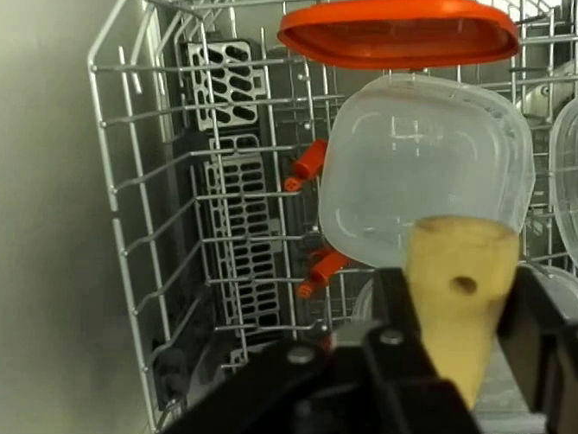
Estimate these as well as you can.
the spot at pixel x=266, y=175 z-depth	58 centimeters.
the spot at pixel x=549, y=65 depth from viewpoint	53 centimeters.
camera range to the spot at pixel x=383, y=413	10 centimeters.
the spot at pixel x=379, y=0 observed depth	38 centimeters.
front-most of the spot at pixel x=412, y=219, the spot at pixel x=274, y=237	The spot at pixel x=412, y=219.
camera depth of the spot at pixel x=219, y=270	61 centimeters.
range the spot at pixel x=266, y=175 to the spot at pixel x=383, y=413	49 centimeters.
